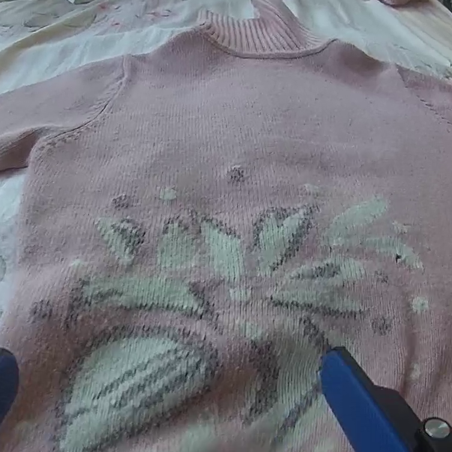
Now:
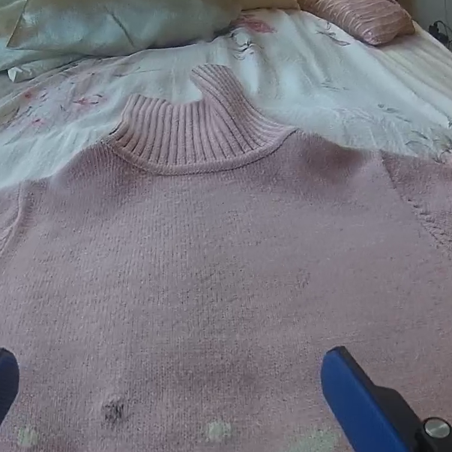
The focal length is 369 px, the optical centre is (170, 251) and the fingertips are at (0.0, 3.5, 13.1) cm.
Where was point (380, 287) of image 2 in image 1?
[402, 134]
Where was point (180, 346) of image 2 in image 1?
[276, 141]
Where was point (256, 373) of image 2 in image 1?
[328, 162]
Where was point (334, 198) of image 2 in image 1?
[365, 85]
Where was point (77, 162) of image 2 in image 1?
[175, 41]
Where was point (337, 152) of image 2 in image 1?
[365, 57]
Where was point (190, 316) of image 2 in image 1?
[279, 128]
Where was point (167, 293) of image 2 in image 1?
[260, 115]
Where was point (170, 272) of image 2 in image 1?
[259, 106]
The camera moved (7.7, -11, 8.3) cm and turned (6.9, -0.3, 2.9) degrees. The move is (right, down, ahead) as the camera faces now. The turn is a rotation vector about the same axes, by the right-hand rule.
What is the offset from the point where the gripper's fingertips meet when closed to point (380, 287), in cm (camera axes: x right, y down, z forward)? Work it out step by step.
Match in image 1: (402, 134)
Lens distortion: too large to triangulate
Depth by eye ≈ 21.3 cm
Right of the camera ≈ 13.8 cm
Down from the camera ≈ 2.4 cm
From the fingertips = (right, down, depth) - fingertips = (13.8, 2.4, 21.3) - (0.0, 3.5, 13.1) = (13.8, -1.1, 8.2) cm
Is that point where the fingertips would close? no
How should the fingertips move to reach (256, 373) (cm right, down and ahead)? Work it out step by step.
Match in image 1: (328, 162)
Lens distortion: too large to triangulate
Depth by eye ≈ 18.7 cm
Right of the camera ≈ 4.6 cm
Down from the camera ≈ 6.5 cm
From the fingertips = (right, down, depth) - fingertips = (4.6, 6.5, 18.7) - (0.0, 3.5, 13.1) = (4.6, 3.0, 5.6) cm
Is that point where the fingertips would close? no
